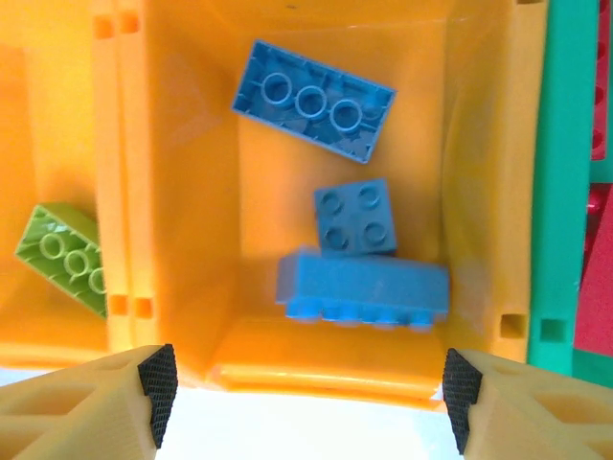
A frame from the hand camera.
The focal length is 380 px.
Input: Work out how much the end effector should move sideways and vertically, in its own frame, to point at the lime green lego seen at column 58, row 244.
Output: To center the lime green lego seen at column 58, row 244 on the tool axis, the gripper moves 12.8 cm left and 2.0 cm down.
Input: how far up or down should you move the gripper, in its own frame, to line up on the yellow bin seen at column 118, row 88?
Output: The gripper's vertical error to the yellow bin seen at column 118, row 88, expressed in its own frame, is 5.9 cm up.
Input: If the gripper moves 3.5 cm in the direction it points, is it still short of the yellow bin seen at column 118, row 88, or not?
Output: yes
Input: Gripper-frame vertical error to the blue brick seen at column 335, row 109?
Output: For the arm to point straight at the blue brick seen at column 335, row 109, its up/down shift in the gripper frame is 4.7 cm up.
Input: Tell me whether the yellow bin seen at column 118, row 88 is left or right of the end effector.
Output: Going by the photo, left.
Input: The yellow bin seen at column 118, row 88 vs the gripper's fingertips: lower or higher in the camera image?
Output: The yellow bin seen at column 118, row 88 is higher in the camera image.
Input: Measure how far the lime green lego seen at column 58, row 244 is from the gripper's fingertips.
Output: The lime green lego seen at column 58, row 244 is 16.1 cm away.
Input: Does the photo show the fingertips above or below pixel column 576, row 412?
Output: In the photo, the fingertips are above pixel column 576, row 412.
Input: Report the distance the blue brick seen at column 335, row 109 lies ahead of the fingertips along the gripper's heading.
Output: It's 9.1 cm.
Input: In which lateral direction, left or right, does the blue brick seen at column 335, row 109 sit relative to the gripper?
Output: Should be right.
